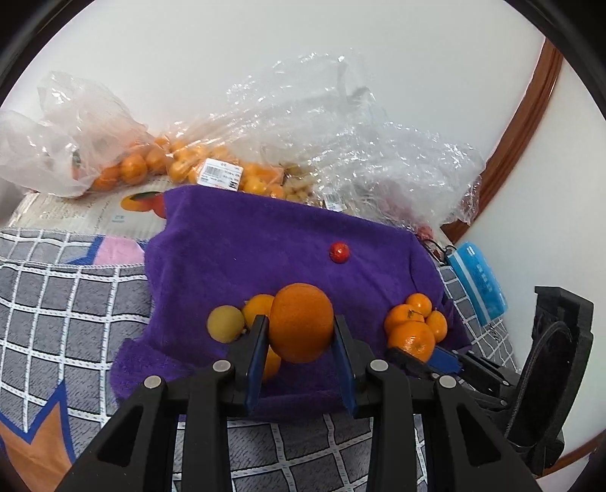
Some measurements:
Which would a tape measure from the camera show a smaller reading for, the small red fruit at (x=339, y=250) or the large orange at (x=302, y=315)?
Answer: The large orange.
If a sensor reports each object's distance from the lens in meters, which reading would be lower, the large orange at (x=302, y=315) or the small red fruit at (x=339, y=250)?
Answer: The large orange.
